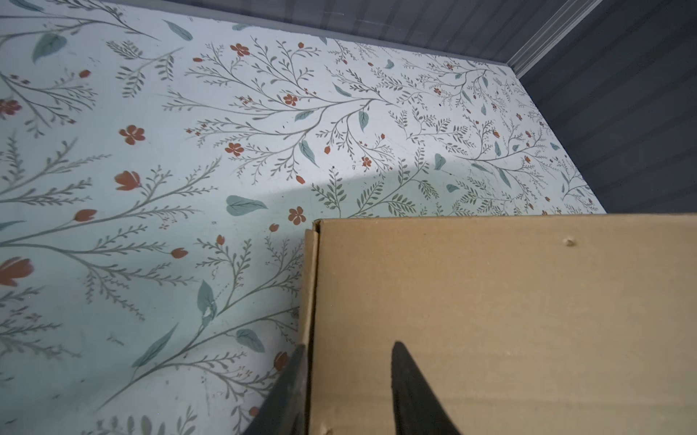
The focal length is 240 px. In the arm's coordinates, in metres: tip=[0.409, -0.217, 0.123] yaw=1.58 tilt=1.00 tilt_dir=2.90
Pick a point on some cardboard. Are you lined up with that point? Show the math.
Cardboard: at (541, 313)
Spot straight below the gripper: (313, 358)
Error right in the picture ~ 0.122 m
Error up in the picture ~ 0.021 m
Picture right, in the arm's axes = (cos(yaw), sin(yaw)) = (cos(1.58), sin(1.58)) = (-0.009, 1.000)
Picture up, in the arm's axes = (-sin(yaw), cos(yaw)) = (-1.000, -0.009)
Move = error right * picture right + error up * picture up = 0.122 * (-0.009, 1.000) + 0.021 * (-1.000, -0.009) = (-0.022, 0.122) m
Target = tip + move = (0.409, -0.217) + (-0.022, 0.122) = (0.387, -0.095) m
Length of the move = sqrt((-0.022)**2 + 0.122**2) = 0.124 m
Lined up (within 0.02 m)? 0.124 >= 0.02, so no
